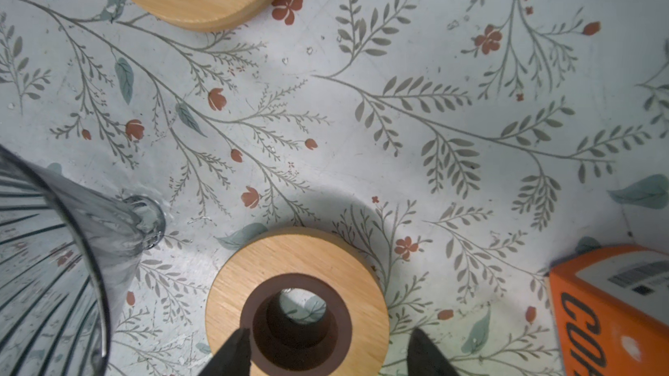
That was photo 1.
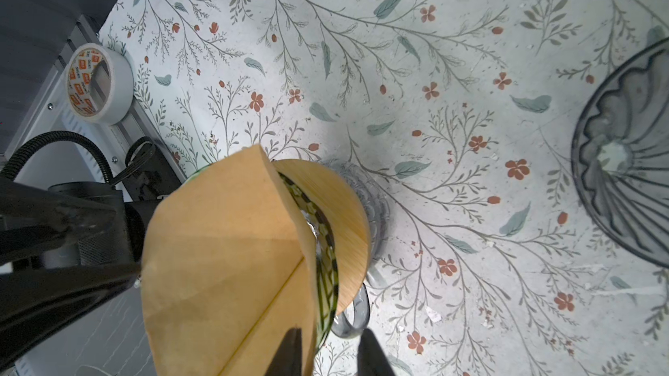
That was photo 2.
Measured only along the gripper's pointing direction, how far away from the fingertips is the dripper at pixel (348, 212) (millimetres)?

76

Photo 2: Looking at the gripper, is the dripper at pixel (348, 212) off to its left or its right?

right

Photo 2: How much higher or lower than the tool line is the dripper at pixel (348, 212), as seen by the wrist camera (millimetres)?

3 up

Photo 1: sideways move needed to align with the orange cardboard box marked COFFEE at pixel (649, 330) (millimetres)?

129 to the right

